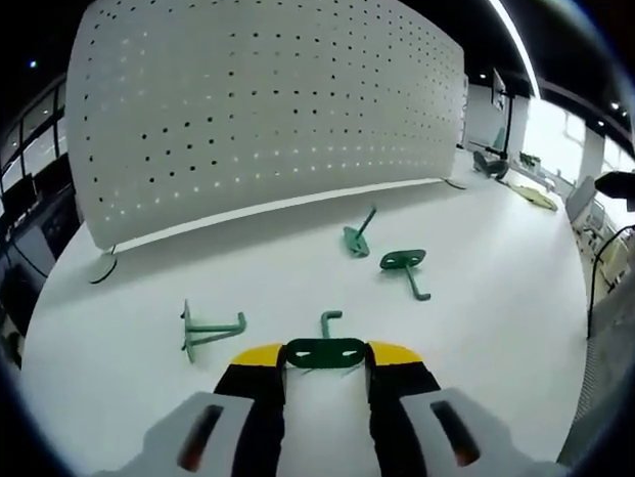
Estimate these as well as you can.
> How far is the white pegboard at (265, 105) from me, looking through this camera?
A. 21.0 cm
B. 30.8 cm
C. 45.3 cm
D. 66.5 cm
A
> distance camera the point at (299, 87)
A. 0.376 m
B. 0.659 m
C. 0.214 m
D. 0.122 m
C
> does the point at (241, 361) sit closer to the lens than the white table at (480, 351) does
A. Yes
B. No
A
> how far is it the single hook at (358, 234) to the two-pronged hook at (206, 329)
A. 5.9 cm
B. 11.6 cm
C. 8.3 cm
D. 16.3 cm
D
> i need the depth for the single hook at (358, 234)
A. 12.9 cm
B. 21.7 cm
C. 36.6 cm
B
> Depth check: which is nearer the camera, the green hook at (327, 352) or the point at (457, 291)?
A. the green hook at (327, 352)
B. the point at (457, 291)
A
